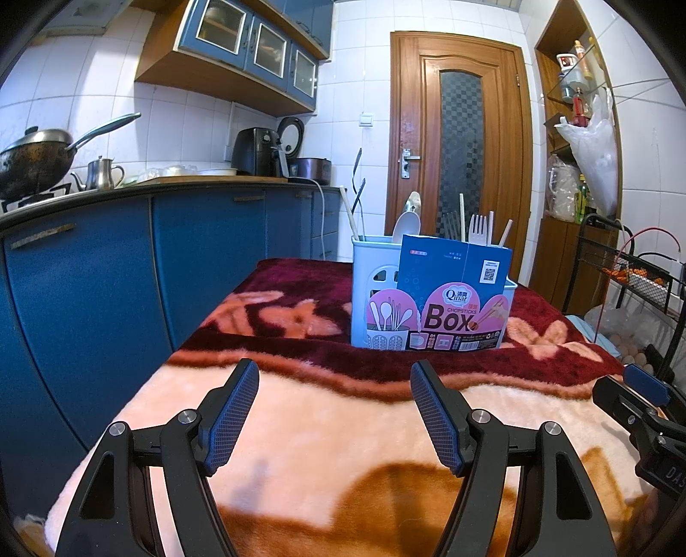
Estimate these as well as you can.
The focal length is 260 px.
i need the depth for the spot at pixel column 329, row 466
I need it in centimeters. Roughly 13.8 centimeters from the viewpoint.
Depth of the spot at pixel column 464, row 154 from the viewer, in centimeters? That's 121.4 centimeters.
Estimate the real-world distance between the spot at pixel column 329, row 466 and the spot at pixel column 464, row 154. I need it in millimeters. It comes to 1567 millimeters.
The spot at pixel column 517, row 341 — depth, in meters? Its depth is about 0.314 meters.
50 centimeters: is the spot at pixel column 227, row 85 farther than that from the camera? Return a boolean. True
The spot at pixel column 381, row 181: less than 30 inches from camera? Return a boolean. False
